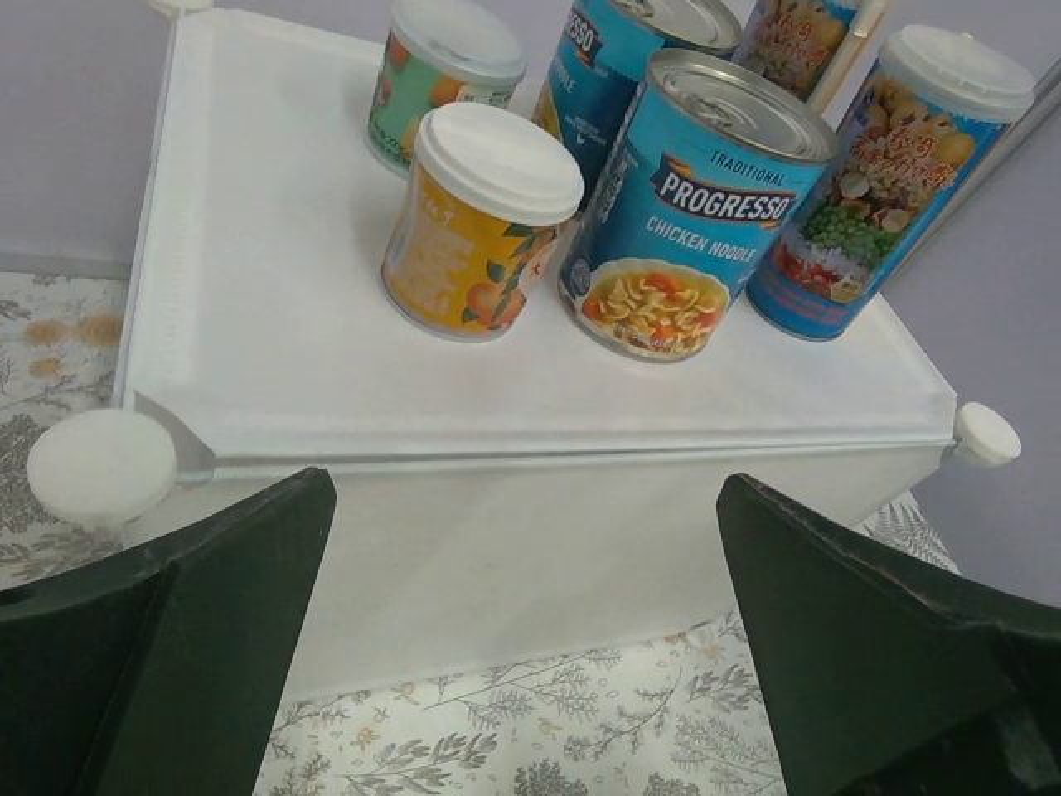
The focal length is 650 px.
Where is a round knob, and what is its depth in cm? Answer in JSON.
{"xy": [101, 468], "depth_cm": 17.8}
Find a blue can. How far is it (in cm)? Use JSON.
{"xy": [720, 153], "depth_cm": 23.4}
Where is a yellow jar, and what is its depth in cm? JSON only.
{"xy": [494, 186], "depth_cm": 22.3}
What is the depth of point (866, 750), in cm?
8.4
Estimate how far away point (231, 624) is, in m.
0.104
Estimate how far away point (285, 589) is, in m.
0.126
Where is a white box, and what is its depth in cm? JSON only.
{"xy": [528, 480], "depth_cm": 25.3}
